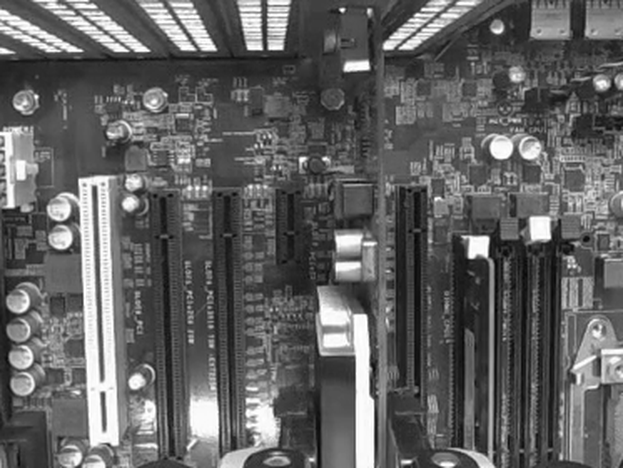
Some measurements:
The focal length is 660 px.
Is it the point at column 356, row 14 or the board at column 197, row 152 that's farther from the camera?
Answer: The board at column 197, row 152.
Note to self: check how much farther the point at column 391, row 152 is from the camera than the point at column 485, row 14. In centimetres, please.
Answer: 6.8 cm.
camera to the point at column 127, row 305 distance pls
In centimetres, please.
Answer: 22.3 cm.
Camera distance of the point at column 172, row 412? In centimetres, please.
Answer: 22.7 cm.
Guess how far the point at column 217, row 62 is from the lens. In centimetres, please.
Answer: 21.6 cm.
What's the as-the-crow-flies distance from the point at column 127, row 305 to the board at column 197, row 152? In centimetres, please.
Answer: 5.6 cm.
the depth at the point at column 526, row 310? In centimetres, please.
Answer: 22.9 cm.
